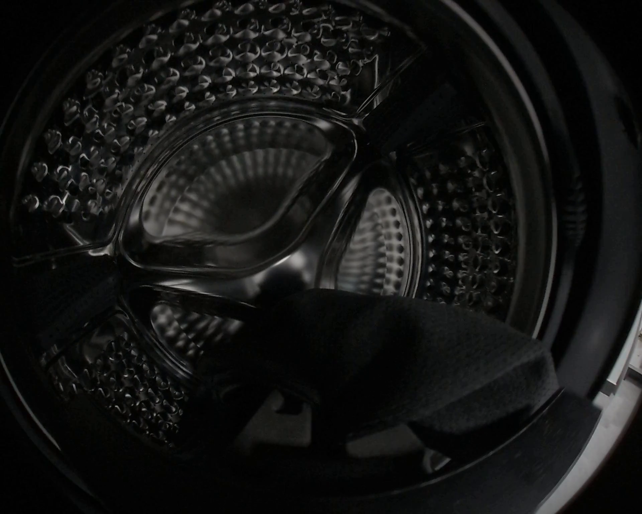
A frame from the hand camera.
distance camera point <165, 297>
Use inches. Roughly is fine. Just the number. 7
